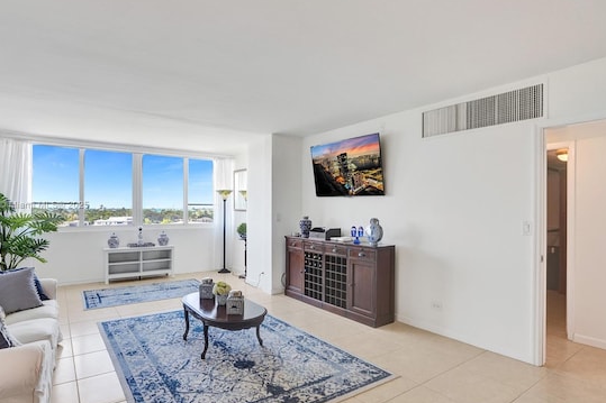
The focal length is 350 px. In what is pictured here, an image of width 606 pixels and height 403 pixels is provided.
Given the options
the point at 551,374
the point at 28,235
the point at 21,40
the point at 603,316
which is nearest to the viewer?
the point at 21,40

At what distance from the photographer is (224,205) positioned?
7.56 meters

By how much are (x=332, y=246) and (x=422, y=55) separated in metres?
2.68

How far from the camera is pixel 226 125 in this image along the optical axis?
4987mm

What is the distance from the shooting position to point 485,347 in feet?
11.3

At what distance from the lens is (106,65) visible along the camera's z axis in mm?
2898

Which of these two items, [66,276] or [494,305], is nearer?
[494,305]

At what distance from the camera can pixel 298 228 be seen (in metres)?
5.82

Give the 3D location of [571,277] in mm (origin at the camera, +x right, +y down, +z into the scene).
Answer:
(2970, 845, 3858)

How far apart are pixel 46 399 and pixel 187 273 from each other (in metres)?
5.19

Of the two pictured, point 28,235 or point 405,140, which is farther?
point 28,235

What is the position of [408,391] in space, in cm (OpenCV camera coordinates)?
(80, 144, 265)

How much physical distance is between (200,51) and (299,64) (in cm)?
77

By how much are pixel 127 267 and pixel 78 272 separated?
0.78 meters

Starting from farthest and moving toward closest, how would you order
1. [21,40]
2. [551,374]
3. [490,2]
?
1. [551,374]
2. [21,40]
3. [490,2]

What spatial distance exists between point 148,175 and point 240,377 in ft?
17.0

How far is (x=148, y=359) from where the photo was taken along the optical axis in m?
3.16

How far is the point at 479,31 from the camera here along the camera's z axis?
7.58ft

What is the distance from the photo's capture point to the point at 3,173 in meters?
5.59

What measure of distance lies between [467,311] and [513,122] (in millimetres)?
1922

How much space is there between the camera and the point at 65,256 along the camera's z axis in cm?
608

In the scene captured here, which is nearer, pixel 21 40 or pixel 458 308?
pixel 21 40

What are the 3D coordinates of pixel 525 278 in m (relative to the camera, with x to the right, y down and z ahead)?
(2.02, 0.71, 3.17)
